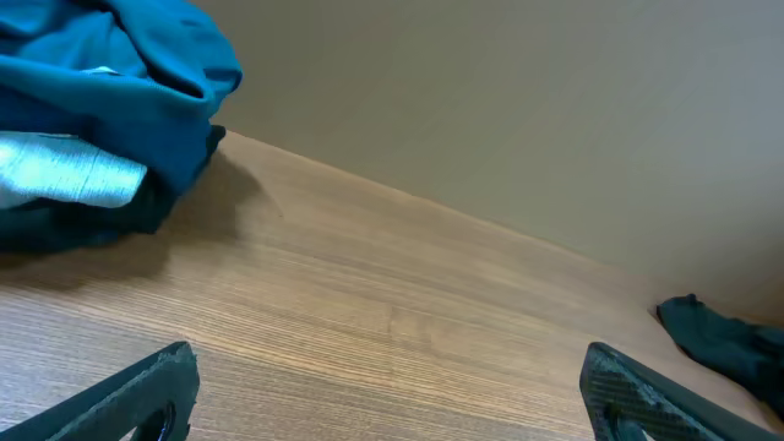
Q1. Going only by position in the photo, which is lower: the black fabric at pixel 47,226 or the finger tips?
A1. In the photo, the finger tips appear lower than the black fabric at pixel 47,226.

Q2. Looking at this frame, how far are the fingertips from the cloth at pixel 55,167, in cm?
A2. It measures 28.2 centimeters.

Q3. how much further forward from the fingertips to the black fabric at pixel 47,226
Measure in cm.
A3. 15.4 centimeters in the pointing direction.

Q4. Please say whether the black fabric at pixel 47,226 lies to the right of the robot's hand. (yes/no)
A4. no

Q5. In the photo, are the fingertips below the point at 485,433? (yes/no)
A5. No.

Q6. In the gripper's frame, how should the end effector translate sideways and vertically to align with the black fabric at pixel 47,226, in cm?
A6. You'd move 22.1 centimeters left and 4.2 centimeters down.

